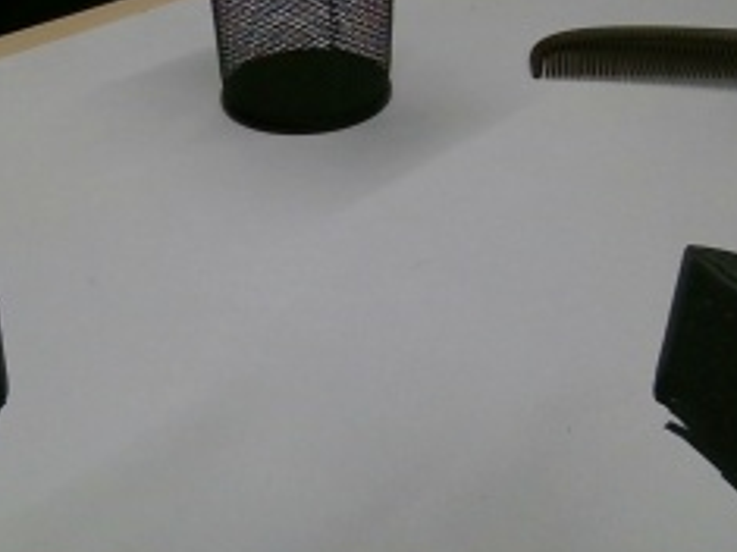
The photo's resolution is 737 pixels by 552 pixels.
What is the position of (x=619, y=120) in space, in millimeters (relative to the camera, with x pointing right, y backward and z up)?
(112, -322, 70)

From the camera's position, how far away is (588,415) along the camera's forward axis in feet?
0.632

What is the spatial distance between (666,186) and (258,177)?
16.1 cm

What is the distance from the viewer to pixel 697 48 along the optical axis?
1.195 feet

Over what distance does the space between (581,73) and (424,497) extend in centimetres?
26.4

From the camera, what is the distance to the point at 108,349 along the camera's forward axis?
0.204 meters

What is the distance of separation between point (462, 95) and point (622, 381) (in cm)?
18.5

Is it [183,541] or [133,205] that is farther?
[133,205]

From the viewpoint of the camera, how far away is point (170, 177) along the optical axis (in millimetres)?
281

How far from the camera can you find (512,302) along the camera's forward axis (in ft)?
0.744

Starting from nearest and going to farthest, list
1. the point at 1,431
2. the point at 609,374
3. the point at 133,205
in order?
the point at 1,431, the point at 609,374, the point at 133,205

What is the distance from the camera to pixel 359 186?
0.277 metres

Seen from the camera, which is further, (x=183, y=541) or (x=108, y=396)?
(x=108, y=396)

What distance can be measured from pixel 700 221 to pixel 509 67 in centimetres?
14.5

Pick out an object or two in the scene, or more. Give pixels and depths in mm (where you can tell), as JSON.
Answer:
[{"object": "mesh cup", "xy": [302, 10]}, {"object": "comb", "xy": [713, 51], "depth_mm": 363}]

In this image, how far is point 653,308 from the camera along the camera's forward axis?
22.6cm

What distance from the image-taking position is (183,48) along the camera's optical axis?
1.276 feet

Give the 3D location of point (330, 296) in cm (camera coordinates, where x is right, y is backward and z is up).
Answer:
(-1.3, -22.6, -0.7)
